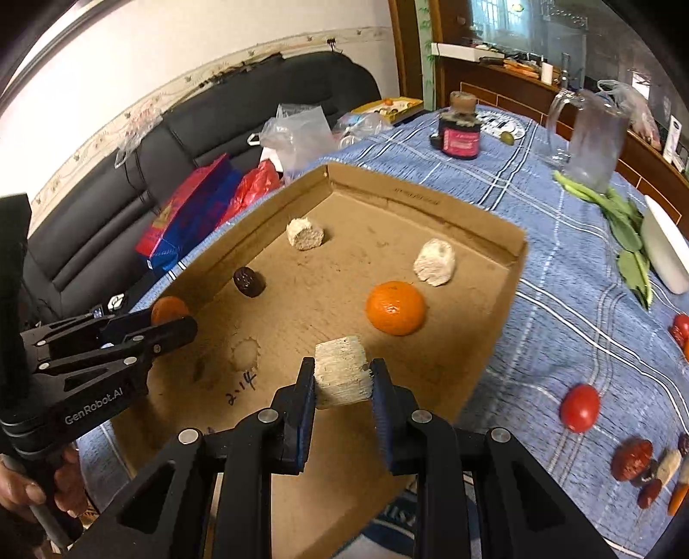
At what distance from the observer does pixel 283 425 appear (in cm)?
7.4

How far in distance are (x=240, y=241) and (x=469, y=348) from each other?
0.200 m

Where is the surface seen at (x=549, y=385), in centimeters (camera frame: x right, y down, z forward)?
(14.0, 6.0, 12.8)

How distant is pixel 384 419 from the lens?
0.076m

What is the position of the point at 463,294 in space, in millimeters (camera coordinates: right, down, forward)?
(90, -2, 178)

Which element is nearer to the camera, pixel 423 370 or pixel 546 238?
pixel 423 370

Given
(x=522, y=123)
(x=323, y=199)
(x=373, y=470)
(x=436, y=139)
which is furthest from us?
(x=522, y=123)

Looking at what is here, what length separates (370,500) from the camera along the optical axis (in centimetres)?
10.7

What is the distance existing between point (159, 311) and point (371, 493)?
0.568ft

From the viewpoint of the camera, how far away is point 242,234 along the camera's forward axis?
0.216 metres

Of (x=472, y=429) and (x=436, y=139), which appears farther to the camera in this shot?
(x=436, y=139)

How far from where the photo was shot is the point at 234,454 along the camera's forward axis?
0.185ft

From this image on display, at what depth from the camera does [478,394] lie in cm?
13.9

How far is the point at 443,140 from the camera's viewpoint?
0.926ft

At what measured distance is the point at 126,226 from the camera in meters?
0.712

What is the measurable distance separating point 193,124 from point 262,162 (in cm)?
43.1

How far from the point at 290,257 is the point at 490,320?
0.545 ft

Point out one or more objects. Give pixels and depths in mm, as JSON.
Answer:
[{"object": "off-white chunk", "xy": [342, 371], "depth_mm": 103}]
